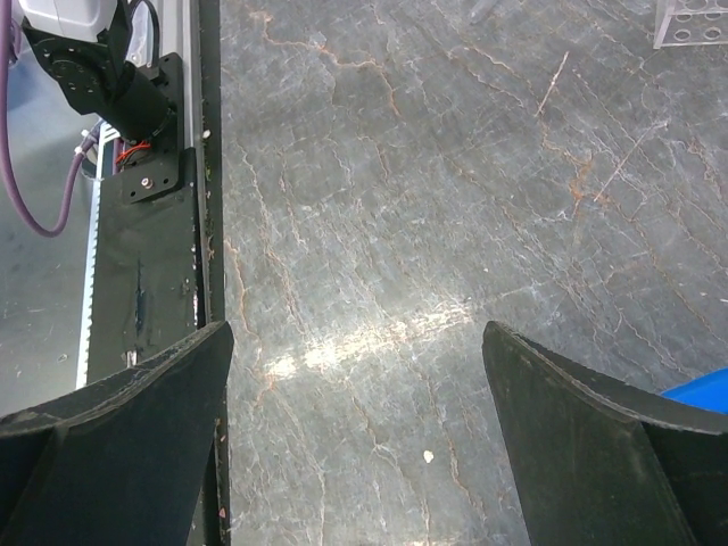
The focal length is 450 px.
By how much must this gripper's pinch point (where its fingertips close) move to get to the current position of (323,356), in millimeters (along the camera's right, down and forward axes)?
(-27, 42, 191)

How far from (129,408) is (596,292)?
294 mm

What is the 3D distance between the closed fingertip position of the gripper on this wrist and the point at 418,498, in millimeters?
188

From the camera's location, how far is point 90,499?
0.073 meters

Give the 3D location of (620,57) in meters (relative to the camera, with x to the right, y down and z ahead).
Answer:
(0.209, -0.175, 0.355)

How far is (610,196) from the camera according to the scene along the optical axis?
12.52 inches

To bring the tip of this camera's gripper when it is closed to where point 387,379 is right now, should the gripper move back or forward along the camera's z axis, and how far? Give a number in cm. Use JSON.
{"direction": "forward", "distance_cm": 17.0}

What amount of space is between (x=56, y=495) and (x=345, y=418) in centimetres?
26.5

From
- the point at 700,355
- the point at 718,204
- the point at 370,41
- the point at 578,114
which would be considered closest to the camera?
the point at 700,355

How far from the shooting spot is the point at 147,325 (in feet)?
1.304

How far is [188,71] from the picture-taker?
51.2cm

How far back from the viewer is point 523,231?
328 millimetres

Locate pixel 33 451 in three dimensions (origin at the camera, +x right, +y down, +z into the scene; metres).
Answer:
(-0.045, 0.024, 0.061)

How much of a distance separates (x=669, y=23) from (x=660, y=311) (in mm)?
223

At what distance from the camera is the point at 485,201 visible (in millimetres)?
346

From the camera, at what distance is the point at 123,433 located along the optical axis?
0.083m

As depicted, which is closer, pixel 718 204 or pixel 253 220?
pixel 718 204

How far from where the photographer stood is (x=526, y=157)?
1.145ft

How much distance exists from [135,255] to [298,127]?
0.202 m

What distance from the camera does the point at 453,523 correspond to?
27.4 cm

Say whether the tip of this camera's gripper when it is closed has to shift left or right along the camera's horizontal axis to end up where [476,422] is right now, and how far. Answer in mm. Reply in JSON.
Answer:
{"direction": "right", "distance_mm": 77}

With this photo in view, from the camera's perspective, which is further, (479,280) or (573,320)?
(479,280)

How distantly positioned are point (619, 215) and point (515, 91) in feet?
0.456

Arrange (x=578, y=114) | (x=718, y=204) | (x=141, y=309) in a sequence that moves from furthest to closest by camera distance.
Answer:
(x=141, y=309)
(x=578, y=114)
(x=718, y=204)

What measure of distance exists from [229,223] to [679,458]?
0.401 m

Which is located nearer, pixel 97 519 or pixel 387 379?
pixel 97 519

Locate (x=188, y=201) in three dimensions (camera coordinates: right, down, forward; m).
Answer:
(-0.171, -0.071, 0.437)
